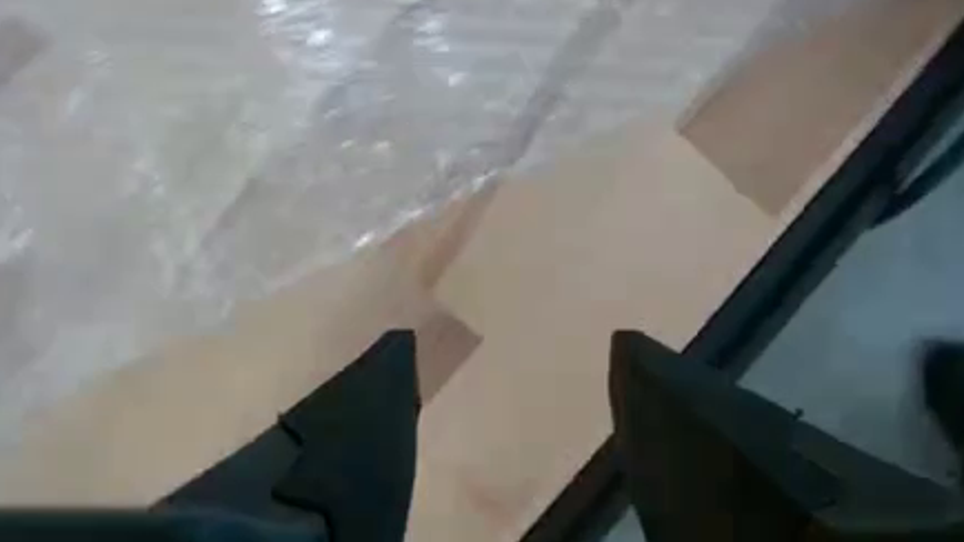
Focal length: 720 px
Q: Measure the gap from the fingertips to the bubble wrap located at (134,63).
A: Roughly 17.4 centimeters.
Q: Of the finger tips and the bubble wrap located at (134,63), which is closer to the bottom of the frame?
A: The finger tips.
